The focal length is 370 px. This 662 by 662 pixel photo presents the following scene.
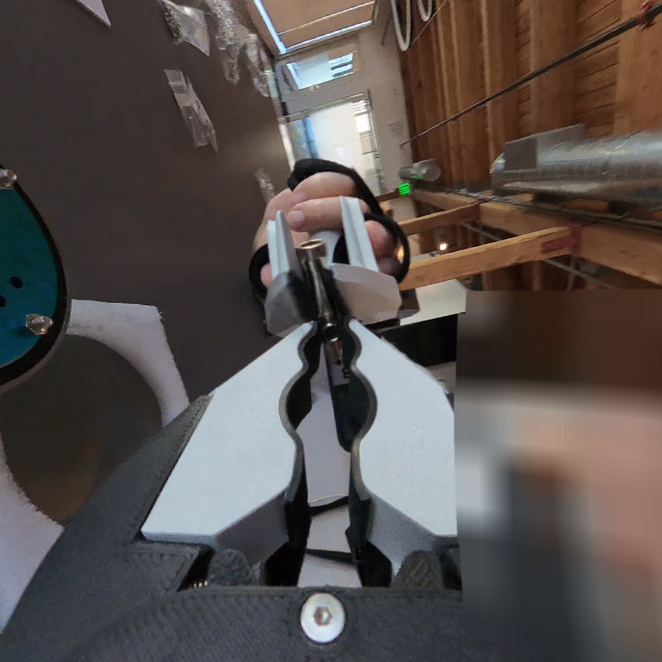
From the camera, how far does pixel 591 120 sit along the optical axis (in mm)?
3353

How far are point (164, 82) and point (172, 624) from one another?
1.393 ft

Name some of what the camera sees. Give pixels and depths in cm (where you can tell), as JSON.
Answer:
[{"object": "metal duct", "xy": [636, 162], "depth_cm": 199.0}, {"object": "dark grey table", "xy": [106, 104], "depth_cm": 25.5}, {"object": "white label", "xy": [342, 382]}, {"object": "round cutout", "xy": [75, 413], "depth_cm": 16.8}]

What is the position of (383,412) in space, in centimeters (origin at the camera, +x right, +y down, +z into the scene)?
(1.3, 2.0, 8.9)

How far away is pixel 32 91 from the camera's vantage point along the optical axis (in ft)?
0.639

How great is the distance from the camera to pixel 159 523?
2.51 inches

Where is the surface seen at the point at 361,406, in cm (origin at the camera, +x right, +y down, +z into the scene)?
(0.8, 2.2, 10.2)

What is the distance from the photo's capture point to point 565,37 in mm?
3404

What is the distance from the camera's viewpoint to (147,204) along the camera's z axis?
27.5 cm

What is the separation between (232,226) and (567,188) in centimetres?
295.0

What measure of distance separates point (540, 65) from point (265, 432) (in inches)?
178.48

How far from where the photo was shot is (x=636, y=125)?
2.531 meters

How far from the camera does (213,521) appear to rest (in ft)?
0.209

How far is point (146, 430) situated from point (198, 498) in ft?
0.550

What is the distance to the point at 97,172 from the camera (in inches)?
9.02
